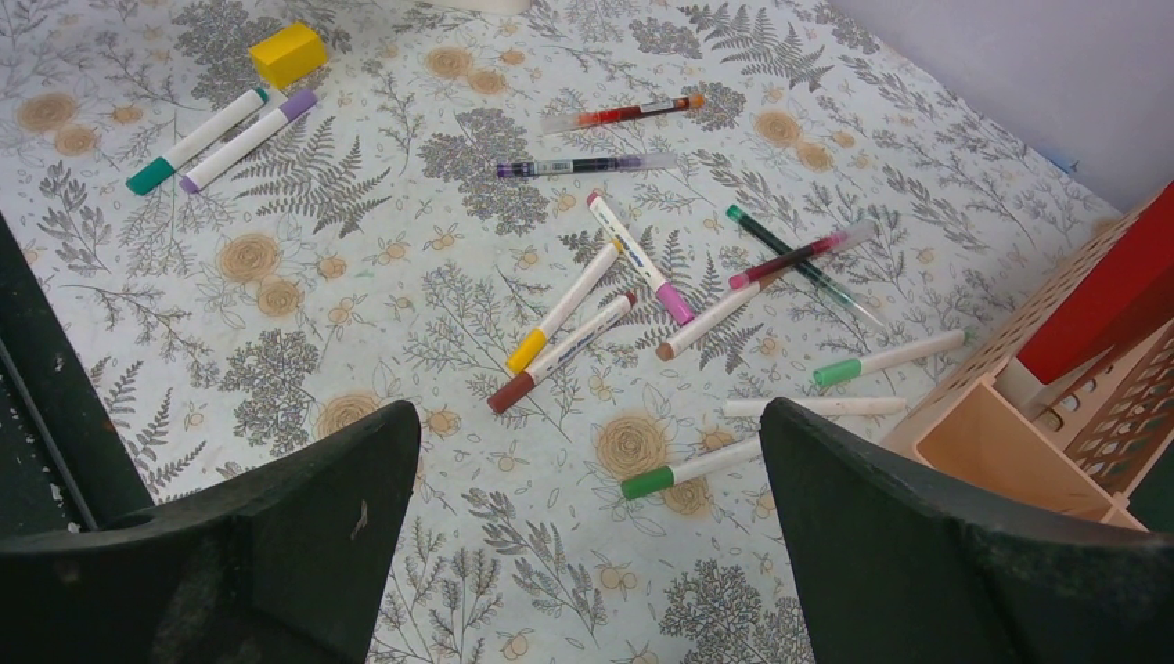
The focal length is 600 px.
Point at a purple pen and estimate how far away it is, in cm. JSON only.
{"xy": [197, 179], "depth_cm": 42.4}
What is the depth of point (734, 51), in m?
0.554
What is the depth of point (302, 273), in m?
0.407
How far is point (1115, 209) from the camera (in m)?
0.514
